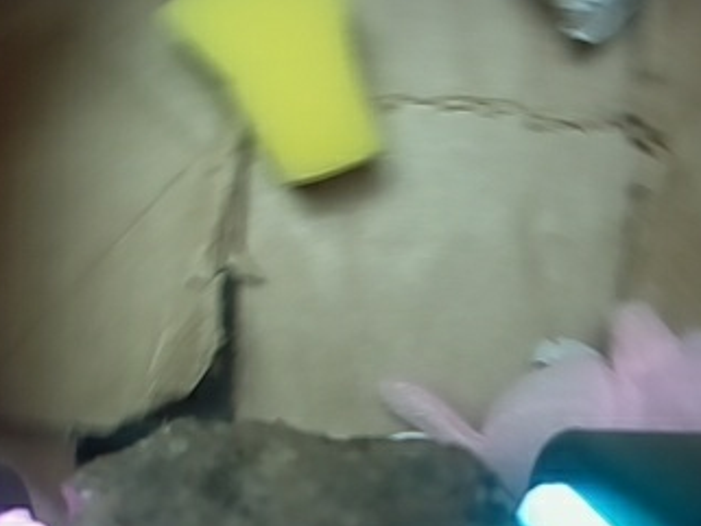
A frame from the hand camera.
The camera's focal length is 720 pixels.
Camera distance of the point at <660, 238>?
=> 19.5 cm
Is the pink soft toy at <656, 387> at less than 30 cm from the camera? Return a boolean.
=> true
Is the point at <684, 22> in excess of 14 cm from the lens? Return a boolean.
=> true
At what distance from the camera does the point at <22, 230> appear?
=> 20.0 cm
